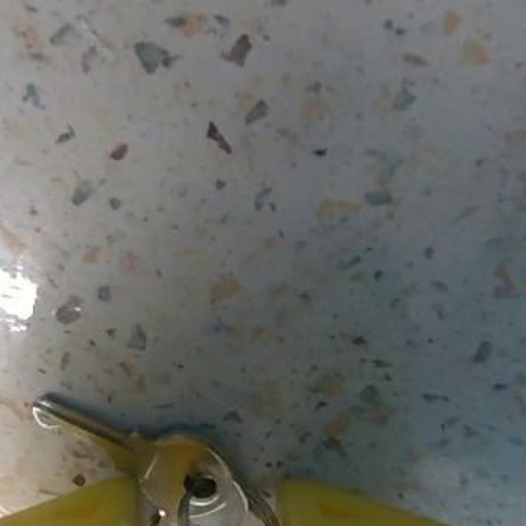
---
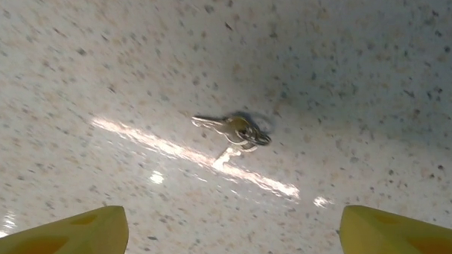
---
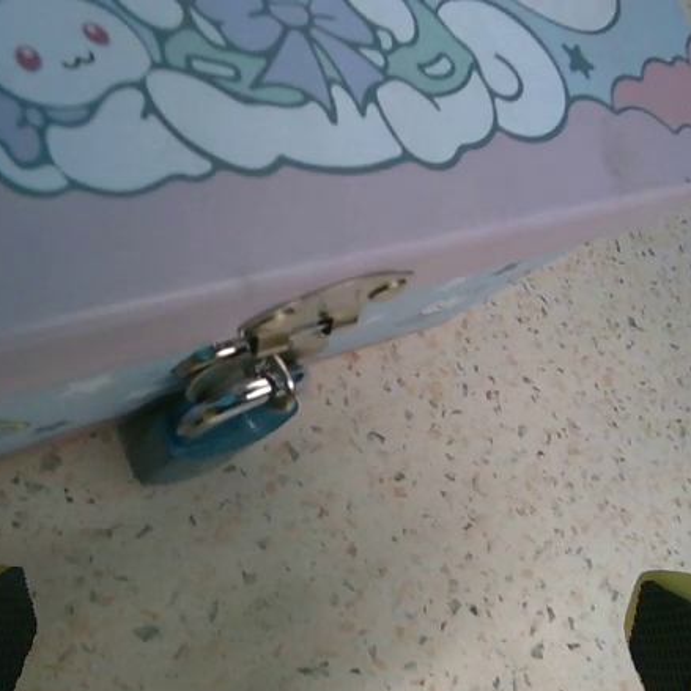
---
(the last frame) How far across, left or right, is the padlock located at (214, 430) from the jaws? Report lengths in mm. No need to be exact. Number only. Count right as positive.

-17

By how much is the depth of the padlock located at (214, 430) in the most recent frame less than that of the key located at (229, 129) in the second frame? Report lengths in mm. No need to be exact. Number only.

51

